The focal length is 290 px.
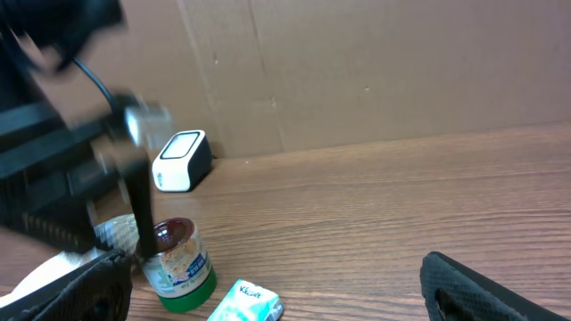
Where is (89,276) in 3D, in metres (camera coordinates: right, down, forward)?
(-0.050, 0.031, 0.075)

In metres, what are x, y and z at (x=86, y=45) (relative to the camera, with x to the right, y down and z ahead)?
(-0.135, -0.078, 0.197)

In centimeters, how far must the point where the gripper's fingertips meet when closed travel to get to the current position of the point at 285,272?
26.4

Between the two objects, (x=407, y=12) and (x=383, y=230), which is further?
(x=407, y=12)

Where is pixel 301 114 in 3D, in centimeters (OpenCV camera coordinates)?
(3.9, -9.6, 62.0)

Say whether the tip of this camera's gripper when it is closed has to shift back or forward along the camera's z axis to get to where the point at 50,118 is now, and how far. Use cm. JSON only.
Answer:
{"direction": "forward", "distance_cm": 8.9}

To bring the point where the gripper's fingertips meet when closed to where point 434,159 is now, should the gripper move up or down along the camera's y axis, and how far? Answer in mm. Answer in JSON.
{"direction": "up", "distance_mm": 35}

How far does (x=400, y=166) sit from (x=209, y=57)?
437mm

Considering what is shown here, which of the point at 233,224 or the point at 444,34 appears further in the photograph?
the point at 444,34

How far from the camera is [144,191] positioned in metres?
0.193

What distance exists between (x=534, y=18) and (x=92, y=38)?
61.9cm

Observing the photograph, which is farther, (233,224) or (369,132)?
(369,132)

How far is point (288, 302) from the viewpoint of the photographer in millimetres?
302

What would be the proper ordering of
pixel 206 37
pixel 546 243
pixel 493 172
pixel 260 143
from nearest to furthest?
pixel 546 243 < pixel 493 172 < pixel 206 37 < pixel 260 143

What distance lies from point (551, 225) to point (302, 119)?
0.431 meters

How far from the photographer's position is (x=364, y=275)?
1.023 feet

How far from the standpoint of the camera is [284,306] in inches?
11.78

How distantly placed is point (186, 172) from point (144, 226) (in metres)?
0.371

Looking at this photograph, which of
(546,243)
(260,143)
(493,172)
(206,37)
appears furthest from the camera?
(260,143)

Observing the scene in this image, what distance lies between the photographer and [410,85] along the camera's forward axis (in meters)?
0.547

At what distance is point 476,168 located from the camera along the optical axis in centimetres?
44.8

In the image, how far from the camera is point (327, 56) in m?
0.556

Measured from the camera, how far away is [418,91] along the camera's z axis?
54.9 cm

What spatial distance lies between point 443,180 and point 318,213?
199mm

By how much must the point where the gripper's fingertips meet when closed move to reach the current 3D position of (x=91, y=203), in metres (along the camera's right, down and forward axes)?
(-0.116, -0.008, 0.079)

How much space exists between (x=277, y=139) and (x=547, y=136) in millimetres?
490

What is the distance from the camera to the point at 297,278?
32.8cm
